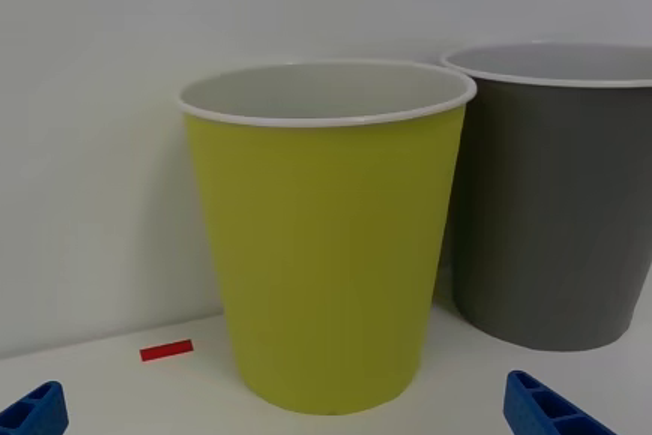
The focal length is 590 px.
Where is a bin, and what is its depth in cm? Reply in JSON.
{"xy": [326, 237], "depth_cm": 36.5}
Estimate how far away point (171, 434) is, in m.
0.427
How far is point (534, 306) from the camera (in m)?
0.482
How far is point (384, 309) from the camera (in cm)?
40.3
